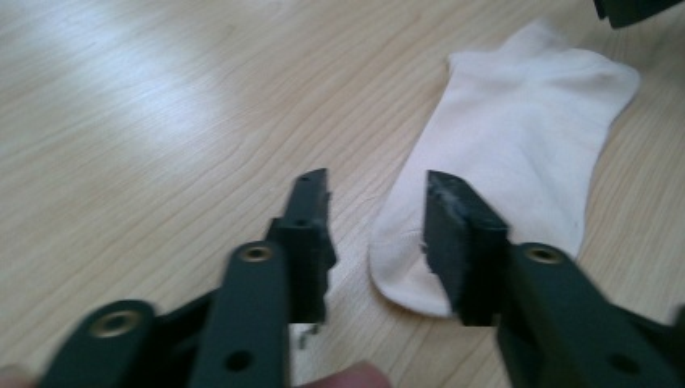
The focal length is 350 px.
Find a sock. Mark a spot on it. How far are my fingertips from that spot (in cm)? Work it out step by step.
Where the fingertips would meet: pixel (373, 200), depth ≈ 11.2 cm
Sock: pixel (535, 96), depth ≈ 18.4 cm
Forward = object depth - fingertip depth = 18.4 - 11.2 = 7.2 cm
Right of the fingertips ≈ 9.2 cm
Down from the fingertips ≈ -5.4 cm
Distance = √(forward² + right² + down²) = √(7.2² + 9.2² + (-5.4)²) = 12.9 cm
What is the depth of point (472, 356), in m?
0.12
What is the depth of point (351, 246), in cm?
14.3
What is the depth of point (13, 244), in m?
0.15
